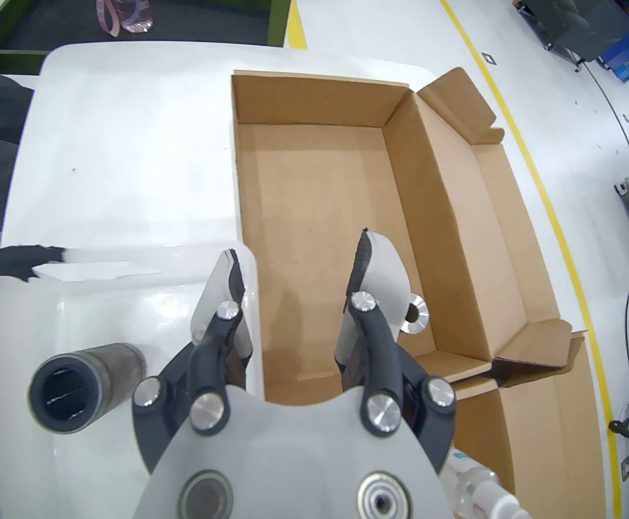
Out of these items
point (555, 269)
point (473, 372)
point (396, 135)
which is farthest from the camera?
point (555, 269)

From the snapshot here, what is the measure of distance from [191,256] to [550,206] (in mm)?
1986

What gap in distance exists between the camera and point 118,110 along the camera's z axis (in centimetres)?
27.0

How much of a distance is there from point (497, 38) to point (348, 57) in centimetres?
253.9

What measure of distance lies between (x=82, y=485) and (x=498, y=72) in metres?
2.617

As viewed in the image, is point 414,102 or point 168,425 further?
point 414,102

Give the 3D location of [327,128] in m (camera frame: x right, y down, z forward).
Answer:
(0.027, -0.164, 0.313)

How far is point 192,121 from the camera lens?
28.4 cm

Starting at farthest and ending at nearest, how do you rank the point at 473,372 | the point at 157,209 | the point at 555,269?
the point at 555,269 → the point at 157,209 → the point at 473,372

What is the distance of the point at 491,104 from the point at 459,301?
6.206 feet

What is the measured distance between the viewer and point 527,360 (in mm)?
196

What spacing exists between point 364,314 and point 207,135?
0.960 feet

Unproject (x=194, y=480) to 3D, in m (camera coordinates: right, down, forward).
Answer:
(-0.023, 0.048, 0.045)

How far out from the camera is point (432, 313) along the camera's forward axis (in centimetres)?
27.0

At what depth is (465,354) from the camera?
23.1 centimetres

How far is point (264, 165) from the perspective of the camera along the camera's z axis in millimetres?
282

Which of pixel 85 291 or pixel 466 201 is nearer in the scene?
pixel 85 291

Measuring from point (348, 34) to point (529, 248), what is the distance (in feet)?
5.141

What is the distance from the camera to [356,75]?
0.352m

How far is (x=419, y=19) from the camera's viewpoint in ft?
4.995

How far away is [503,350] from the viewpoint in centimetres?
22.2

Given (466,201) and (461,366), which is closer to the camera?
(461,366)

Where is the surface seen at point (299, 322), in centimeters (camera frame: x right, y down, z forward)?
(-0.9, 7.6, 24.5)
